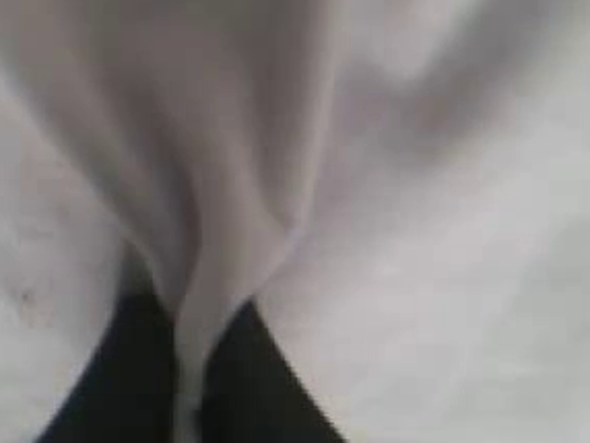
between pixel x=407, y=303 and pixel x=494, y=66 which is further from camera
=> Pixel x=407, y=303
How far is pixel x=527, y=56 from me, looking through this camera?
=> ~10.7 cm
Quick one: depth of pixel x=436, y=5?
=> ~10.2 cm
